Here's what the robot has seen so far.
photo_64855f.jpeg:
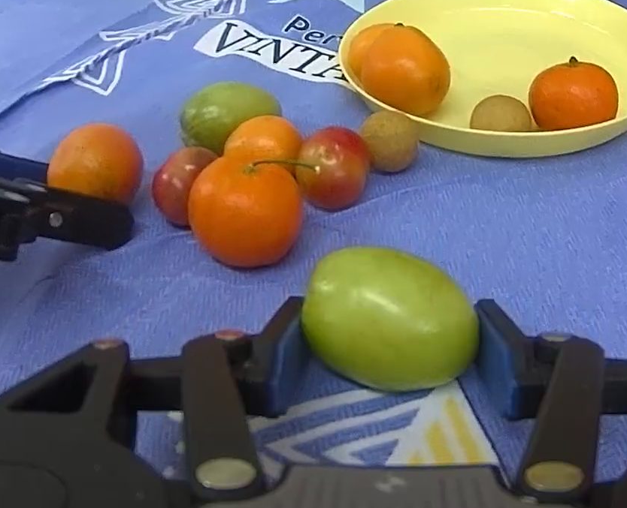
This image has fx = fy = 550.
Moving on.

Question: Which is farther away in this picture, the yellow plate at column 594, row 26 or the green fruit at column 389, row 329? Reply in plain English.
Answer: Comparing the green fruit at column 389, row 329 and the yellow plate at column 594, row 26, the more distant object is the yellow plate.

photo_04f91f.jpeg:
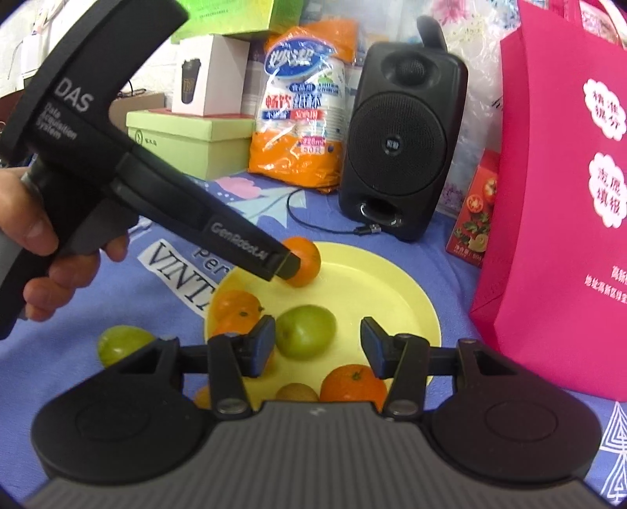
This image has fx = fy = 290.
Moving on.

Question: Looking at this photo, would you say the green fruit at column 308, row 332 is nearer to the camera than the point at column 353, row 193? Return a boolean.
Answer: True

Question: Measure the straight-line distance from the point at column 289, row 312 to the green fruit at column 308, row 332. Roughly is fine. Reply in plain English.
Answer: The distance from the point at column 289, row 312 to the green fruit at column 308, row 332 is 2 centimetres.

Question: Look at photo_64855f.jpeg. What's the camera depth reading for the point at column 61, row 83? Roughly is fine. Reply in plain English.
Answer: The camera depth at the point at column 61, row 83 is 34 centimetres.

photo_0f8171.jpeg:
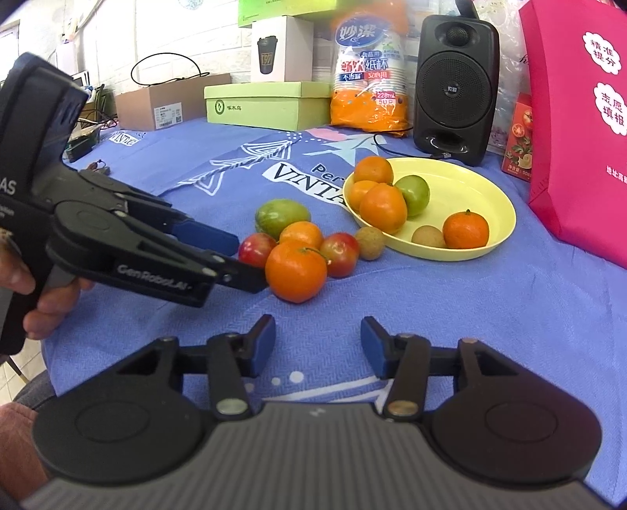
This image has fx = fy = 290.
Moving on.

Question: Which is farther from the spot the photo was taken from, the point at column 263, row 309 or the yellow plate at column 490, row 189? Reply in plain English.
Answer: Between the yellow plate at column 490, row 189 and the point at column 263, row 309, the one that lies farther from the camera is the yellow plate at column 490, row 189.

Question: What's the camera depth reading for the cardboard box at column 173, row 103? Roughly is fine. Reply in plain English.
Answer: Judging by eye, the cardboard box at column 173, row 103 is 60 centimetres from the camera.

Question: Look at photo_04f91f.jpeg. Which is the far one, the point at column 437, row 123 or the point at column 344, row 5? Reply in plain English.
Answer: Measured from the camera, the farther of the point at column 437, row 123 and the point at column 344, row 5 is the point at column 344, row 5.

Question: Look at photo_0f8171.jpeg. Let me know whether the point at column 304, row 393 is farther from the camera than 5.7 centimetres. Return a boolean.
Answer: True

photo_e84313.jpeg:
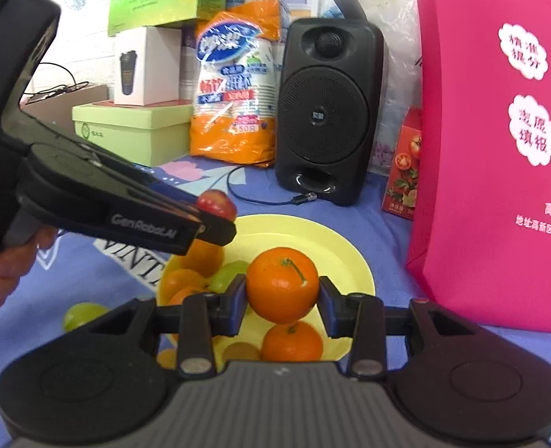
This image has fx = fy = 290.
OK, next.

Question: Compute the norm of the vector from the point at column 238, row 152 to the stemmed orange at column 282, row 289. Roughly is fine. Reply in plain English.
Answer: Straight-line distance, the point at column 238, row 152 to the stemmed orange at column 282, row 289: 35 centimetres.

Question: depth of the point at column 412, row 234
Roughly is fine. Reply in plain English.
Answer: The range from the camera to the point at column 412, row 234 is 27 centimetres.

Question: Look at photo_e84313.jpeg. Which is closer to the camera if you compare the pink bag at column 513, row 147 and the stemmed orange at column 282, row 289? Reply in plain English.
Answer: Between the pink bag at column 513, row 147 and the stemmed orange at column 282, row 289, the lens is nearest to the stemmed orange.

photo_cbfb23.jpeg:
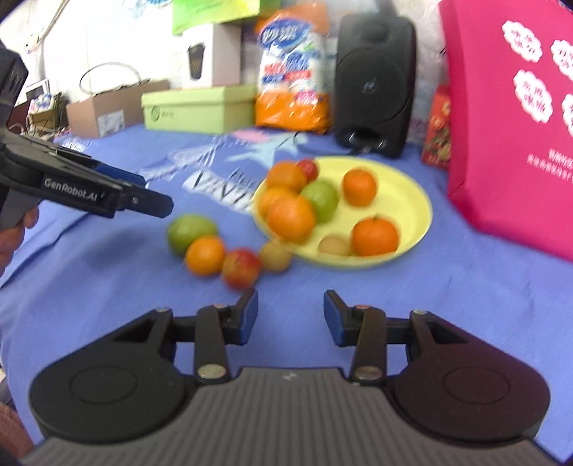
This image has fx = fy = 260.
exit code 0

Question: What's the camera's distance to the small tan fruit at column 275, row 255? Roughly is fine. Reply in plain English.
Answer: In camera coordinates, the small tan fruit at column 275, row 255 has a depth of 20 centimetres.

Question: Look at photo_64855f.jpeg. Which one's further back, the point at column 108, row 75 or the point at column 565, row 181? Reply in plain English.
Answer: Between the point at column 108, row 75 and the point at column 565, row 181, the object deeper in the scene is the point at column 108, row 75.

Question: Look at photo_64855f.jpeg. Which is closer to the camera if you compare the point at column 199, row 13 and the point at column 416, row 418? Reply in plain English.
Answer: Of the two, the point at column 199, row 13 and the point at column 416, row 418, the one nearest the camera is the point at column 416, row 418.

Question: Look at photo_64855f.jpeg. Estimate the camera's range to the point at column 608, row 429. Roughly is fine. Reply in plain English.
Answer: The image puts the point at column 608, row 429 at a depth of 12 centimetres.

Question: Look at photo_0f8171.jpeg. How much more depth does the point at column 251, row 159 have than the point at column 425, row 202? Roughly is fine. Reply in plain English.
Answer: The depth of the point at column 251, row 159 minus the depth of the point at column 425, row 202 comes out to 13 centimetres.

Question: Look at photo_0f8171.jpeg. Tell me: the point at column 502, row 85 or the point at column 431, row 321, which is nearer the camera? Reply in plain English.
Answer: Looking at the point at column 502, row 85 and the point at column 431, row 321, what sits nearer the lens is the point at column 431, row 321.

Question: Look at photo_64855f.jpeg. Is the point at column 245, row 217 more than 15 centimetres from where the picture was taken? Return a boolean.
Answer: True

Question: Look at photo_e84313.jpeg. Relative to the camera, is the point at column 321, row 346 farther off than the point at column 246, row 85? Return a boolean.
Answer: False

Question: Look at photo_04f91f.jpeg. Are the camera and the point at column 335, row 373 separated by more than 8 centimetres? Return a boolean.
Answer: True

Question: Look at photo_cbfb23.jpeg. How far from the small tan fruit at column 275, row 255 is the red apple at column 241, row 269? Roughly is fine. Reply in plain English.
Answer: A straight line from the red apple at column 241, row 269 to the small tan fruit at column 275, row 255 would be 3 centimetres long.

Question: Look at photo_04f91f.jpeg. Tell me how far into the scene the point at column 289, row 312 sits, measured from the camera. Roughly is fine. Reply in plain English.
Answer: Looking through the camera, the point at column 289, row 312 is about 20 centimetres away.

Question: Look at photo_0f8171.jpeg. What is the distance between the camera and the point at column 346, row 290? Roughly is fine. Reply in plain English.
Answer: Relative to the camera, the point at column 346, row 290 sits at a depth of 20 centimetres.

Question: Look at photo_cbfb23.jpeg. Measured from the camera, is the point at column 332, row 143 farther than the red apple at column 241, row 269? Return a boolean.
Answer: True

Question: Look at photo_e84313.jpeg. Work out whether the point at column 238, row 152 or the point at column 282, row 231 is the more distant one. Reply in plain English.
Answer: Between the point at column 238, row 152 and the point at column 282, row 231, the one lying at greater depth is the point at column 238, row 152.

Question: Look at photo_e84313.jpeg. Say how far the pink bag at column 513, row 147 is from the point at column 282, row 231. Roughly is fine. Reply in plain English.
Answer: distance from the pink bag at column 513, row 147 to the point at column 282, row 231 is roughly 25 centimetres

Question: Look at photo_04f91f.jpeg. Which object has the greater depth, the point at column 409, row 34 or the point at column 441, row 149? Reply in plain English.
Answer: Of the point at column 409, row 34 and the point at column 441, row 149, the more remote from the camera is the point at column 409, row 34.

